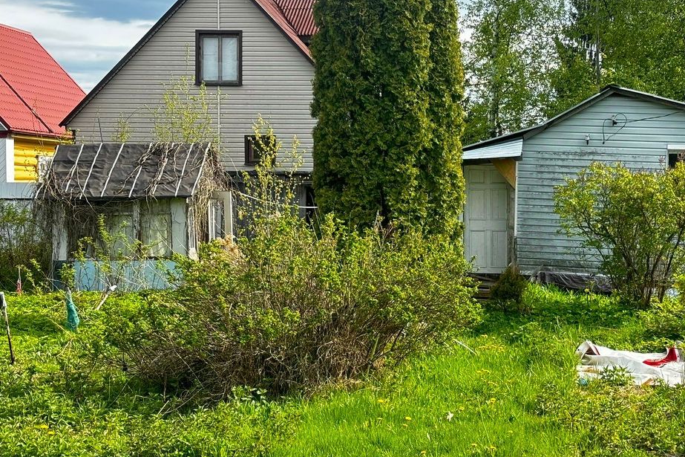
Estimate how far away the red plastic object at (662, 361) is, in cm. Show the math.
Edges: (643, 363), (676, 347)
Actual span: about 37.0 cm
Span in pixels = sqrt((676 - 643)^2 + (363 - 347)^2) = 37 px
Focal length: about 740 px
Depth = focal length * actual span / span in pixels = 740 * 37.0 / 37 = 740.0 cm
